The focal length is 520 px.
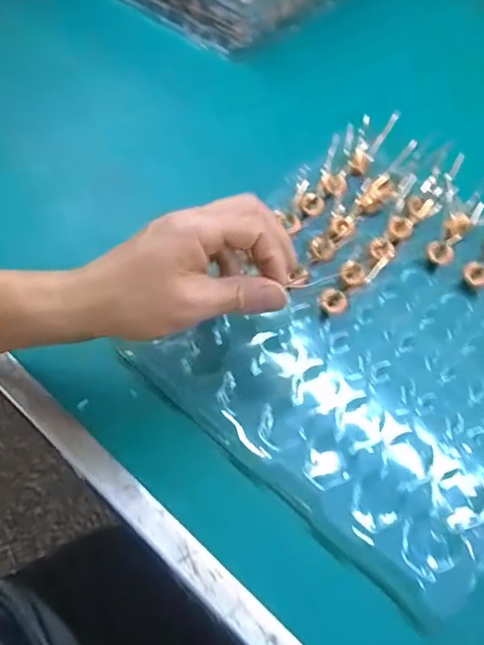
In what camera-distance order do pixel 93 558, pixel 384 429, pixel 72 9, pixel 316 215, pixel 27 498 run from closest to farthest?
1. pixel 384 429
2. pixel 316 215
3. pixel 93 558
4. pixel 72 9
5. pixel 27 498

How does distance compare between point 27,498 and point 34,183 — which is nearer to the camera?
point 34,183

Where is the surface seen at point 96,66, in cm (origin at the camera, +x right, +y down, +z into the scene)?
(-18.1, -32.5, 66.4)

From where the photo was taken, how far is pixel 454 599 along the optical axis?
0.292 metres

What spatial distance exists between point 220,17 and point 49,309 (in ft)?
1.370

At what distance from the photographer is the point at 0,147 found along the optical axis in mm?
671

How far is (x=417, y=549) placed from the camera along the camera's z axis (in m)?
0.302

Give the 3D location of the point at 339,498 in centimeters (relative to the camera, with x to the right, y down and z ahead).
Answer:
(6.1, 10.8, 32.1)

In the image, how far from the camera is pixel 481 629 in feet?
0.974

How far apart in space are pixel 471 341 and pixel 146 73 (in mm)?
518

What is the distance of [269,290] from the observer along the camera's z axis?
31.7 cm

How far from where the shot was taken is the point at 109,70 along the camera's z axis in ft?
2.176

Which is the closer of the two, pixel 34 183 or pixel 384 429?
pixel 384 429

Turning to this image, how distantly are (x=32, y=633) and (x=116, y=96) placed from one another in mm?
573

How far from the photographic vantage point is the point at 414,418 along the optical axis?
347 millimetres

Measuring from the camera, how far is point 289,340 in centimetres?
38.1

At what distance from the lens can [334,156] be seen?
46.1cm

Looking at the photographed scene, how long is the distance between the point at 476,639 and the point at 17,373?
1.109 ft

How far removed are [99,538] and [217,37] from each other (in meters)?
0.537

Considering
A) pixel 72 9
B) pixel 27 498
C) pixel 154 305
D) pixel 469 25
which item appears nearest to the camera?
pixel 154 305

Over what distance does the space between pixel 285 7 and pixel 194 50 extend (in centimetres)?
11.6

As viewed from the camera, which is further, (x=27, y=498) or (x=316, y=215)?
(x=27, y=498)

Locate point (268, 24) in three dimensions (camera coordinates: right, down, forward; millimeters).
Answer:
(31, -335, 567)
